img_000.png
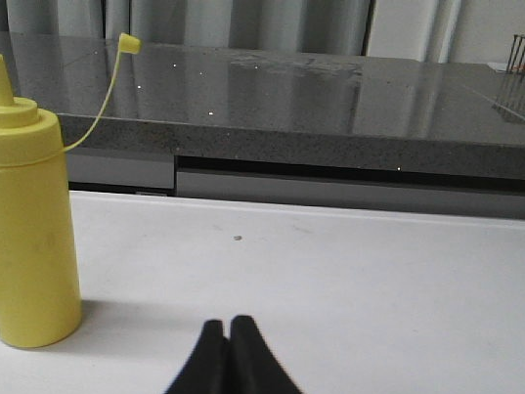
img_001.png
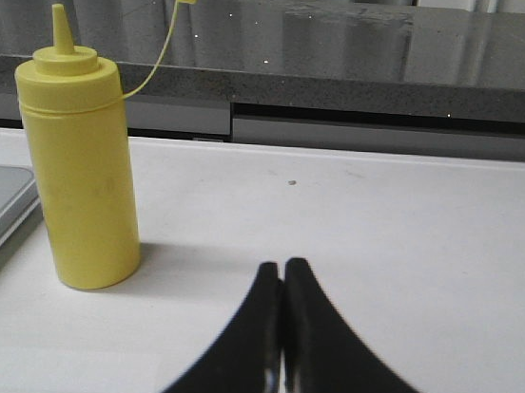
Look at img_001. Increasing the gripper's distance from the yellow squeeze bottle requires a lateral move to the right.
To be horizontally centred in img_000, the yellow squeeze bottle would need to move right.
